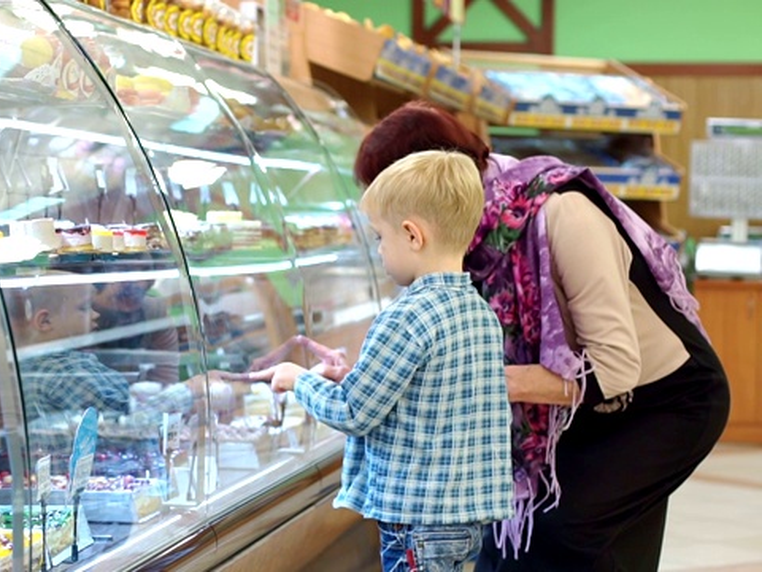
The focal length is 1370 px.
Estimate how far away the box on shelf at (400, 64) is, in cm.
570.3
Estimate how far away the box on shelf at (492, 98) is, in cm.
768.8
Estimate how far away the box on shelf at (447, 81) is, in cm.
673.4
